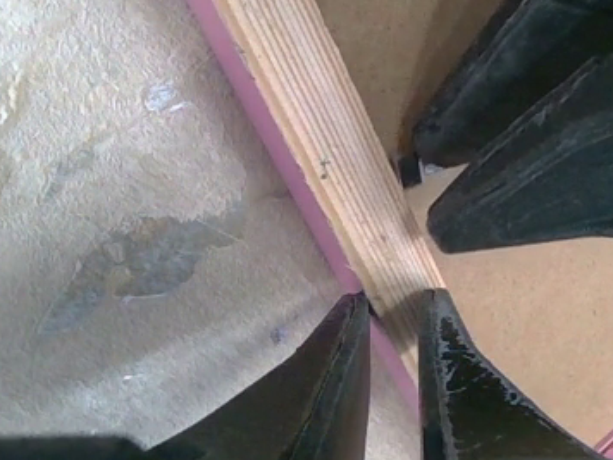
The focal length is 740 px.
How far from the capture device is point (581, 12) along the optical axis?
11.2cm

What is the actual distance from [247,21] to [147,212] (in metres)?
0.043

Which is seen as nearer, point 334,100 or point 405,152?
point 334,100

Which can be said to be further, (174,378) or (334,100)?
(174,378)

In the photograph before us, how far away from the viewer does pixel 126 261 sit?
0.471 feet

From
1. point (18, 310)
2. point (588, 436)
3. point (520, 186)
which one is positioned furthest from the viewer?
point (588, 436)

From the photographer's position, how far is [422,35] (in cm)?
14.0

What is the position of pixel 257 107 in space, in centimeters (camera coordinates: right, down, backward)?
(-0.8, -2.2, -13.5)

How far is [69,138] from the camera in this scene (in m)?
0.132

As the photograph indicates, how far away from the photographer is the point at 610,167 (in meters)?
0.105

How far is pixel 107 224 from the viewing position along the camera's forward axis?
5.51 inches

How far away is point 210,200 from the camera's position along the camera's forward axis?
0.478 feet

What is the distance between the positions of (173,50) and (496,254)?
8.3 centimetres

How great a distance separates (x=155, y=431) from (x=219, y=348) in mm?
20

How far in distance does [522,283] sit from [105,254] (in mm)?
93

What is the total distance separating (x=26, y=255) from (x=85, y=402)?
3.2 centimetres

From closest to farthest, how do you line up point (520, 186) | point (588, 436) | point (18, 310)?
point (520, 186) → point (18, 310) → point (588, 436)

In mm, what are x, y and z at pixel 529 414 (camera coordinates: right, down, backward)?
(26, 21, -84)

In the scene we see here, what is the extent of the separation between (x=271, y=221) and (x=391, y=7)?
48mm

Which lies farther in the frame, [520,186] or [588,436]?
[588,436]

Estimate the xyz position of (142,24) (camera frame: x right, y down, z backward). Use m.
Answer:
(-0.027, -0.035, -0.130)

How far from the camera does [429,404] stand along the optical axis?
0.089 meters

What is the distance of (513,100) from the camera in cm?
13.2
